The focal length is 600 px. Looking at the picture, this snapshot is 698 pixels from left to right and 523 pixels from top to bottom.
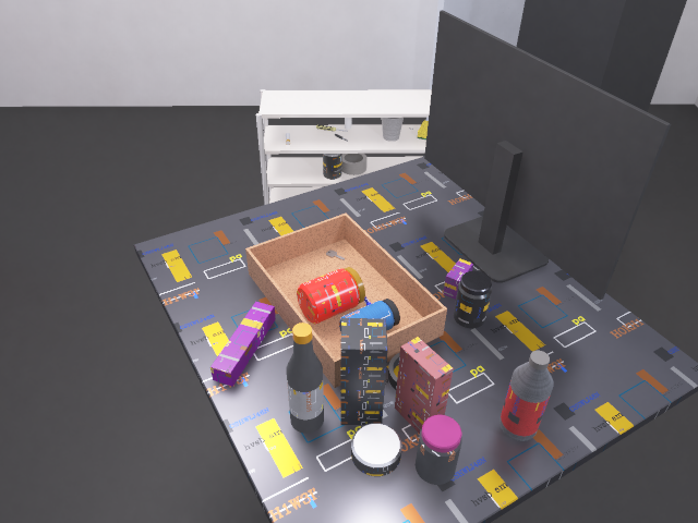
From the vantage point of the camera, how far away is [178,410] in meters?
2.08

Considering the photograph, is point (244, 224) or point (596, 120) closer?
point (596, 120)

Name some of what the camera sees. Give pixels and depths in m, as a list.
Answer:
- monitor (536, 158): 1.238 m
- bottle (304, 382): 0.971 m
- box (243, 343): 1.166 m

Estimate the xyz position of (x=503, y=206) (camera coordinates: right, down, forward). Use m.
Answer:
(0.342, -0.122, 1.339)

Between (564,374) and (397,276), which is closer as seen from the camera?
(564,374)

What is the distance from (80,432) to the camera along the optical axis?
2.01 m

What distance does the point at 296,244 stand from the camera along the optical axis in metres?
1.40

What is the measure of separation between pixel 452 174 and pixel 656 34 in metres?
1.44

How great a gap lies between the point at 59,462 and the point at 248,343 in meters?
1.16

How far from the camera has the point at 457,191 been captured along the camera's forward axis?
165.2cm

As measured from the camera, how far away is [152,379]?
7.161 ft

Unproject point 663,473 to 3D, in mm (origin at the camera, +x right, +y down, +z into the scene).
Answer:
(1001, 675, 1917)

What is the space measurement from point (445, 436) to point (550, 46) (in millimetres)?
2107

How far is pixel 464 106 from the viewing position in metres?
1.39

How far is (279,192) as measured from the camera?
2567 millimetres

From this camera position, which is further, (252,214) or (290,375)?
(252,214)

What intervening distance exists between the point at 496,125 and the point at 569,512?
1214mm

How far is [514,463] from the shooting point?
101.9cm
